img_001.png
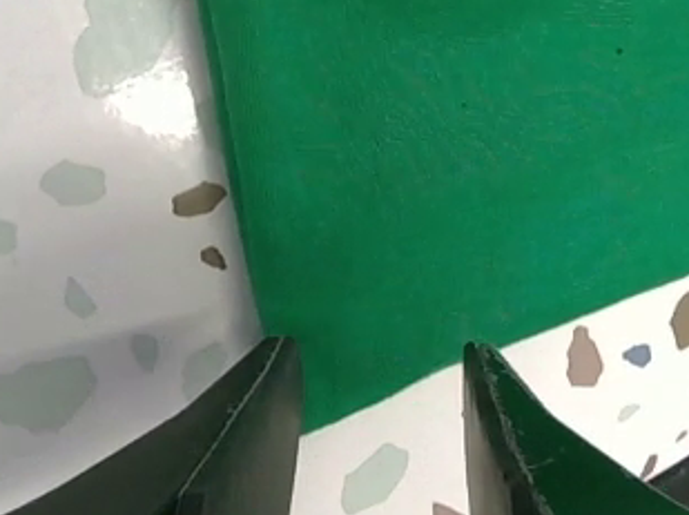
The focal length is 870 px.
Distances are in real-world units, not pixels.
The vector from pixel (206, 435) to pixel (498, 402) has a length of 3.6 centimetres.
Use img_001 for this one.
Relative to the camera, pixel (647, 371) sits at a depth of 24.6 centimetres.
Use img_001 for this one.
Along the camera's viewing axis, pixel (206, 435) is 10.1 centimetres out.
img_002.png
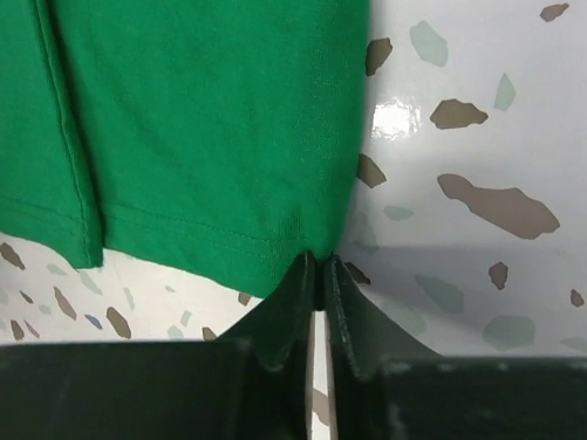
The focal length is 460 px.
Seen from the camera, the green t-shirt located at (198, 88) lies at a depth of 14.7 centimetres.
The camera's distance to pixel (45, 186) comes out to 20.3 centimetres.
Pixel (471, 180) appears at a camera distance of 11.6 centimetres.
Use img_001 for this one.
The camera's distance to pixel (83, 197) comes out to 15.6 centimetres.
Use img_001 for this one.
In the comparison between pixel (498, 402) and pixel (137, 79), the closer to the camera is pixel (498, 402).
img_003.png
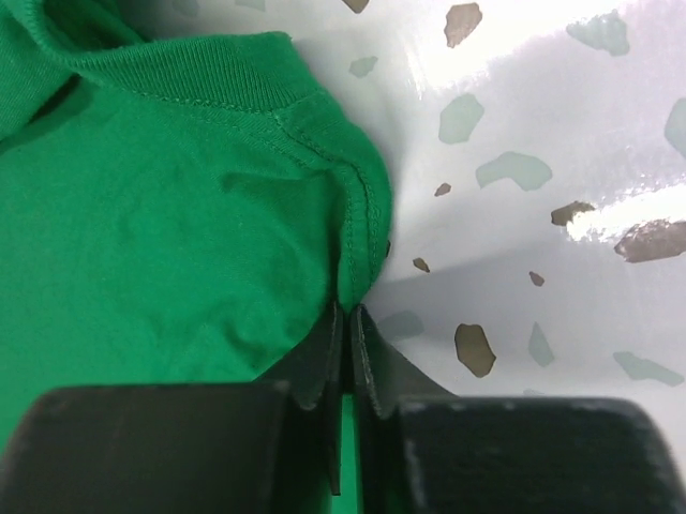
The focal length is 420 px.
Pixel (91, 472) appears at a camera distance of 3.0 centimetres.
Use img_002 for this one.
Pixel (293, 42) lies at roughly 12.2 centimetres from the camera.
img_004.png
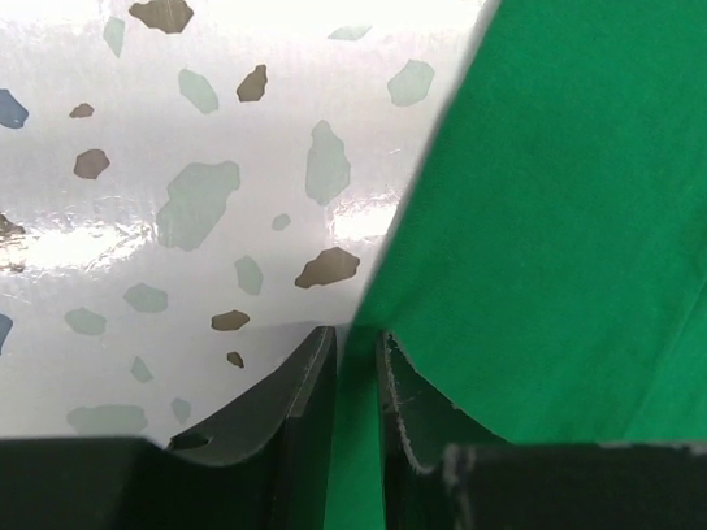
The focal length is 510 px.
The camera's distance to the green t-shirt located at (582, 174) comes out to 15.3 centimetres.
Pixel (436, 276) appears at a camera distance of 15.3 centimetres.
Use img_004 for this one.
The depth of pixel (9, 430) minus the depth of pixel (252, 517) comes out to 8.7 centimetres.
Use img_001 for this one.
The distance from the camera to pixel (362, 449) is 20.5 centimetres.
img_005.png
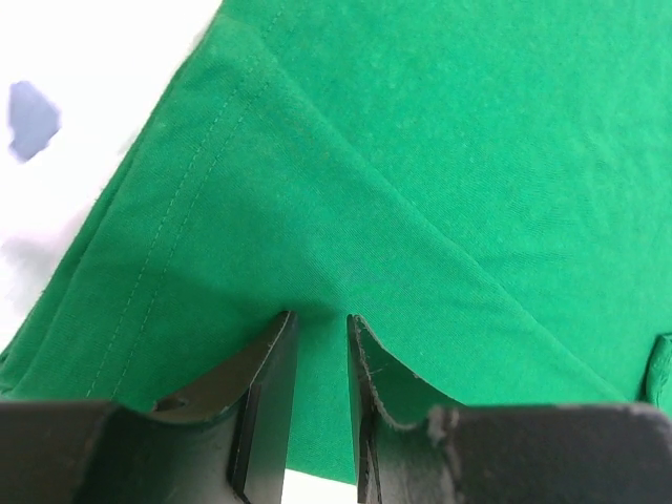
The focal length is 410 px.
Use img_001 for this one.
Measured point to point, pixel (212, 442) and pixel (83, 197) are 7.2 centimetres apart.
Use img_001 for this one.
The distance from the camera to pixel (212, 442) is 9.9 centimetres.
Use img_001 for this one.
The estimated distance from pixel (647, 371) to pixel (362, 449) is 9.4 centimetres.
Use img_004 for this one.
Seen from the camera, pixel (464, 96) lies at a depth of 14.0 centimetres.
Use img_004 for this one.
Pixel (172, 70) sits 12.4 centimetres from the camera.
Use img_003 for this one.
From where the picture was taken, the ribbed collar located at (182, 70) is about 11.0 centimetres away.
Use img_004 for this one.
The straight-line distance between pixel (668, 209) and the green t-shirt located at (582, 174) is 3.8 centimetres.
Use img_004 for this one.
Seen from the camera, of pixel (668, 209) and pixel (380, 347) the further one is pixel (668, 209).
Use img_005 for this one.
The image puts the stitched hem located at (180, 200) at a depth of 12.7 centimetres.
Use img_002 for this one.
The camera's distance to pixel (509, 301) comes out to 12.6 centimetres.
